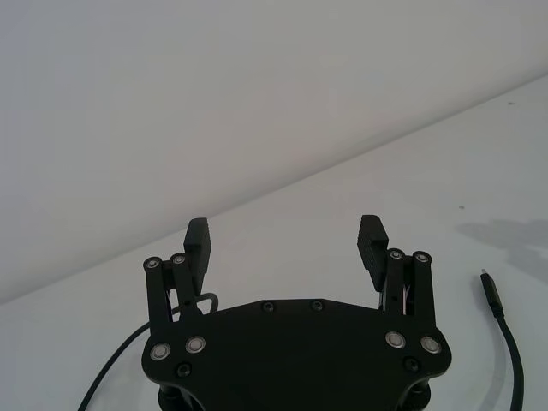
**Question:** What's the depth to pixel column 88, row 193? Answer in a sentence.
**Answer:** From the viewpoint of this photo, pixel column 88, row 193 is 0.425 m away.

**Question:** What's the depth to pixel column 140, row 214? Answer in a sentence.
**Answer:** From the viewpoint of this photo, pixel column 140, row 214 is 0.471 m away.

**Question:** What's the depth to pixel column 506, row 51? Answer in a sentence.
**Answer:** From the viewpoint of this photo, pixel column 506, row 51 is 0.588 m away.

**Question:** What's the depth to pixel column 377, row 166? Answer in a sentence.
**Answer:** From the viewpoint of this photo, pixel column 377, row 166 is 0.532 m away.

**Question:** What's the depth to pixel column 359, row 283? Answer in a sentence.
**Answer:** From the viewpoint of this photo, pixel column 359, row 283 is 0.353 m away.

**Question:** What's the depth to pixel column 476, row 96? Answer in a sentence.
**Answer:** From the viewpoint of this photo, pixel column 476, row 96 is 0.614 m away.

